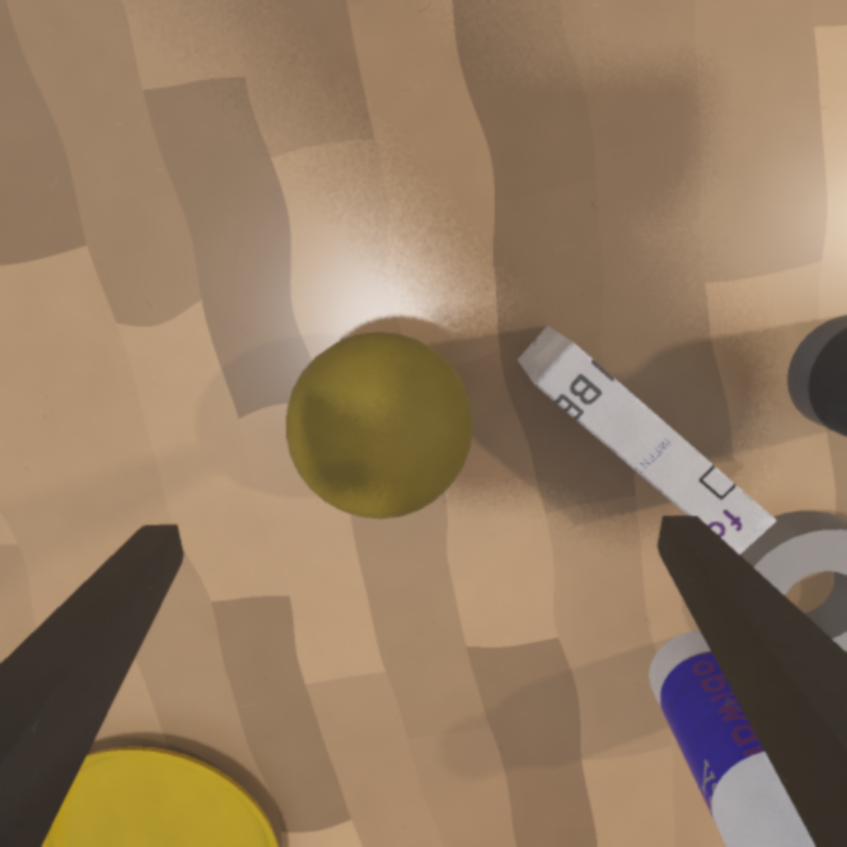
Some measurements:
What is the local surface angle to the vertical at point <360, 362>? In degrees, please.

38

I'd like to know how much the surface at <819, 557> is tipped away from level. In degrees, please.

0

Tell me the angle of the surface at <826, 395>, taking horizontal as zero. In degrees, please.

90

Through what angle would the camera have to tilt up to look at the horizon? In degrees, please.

75

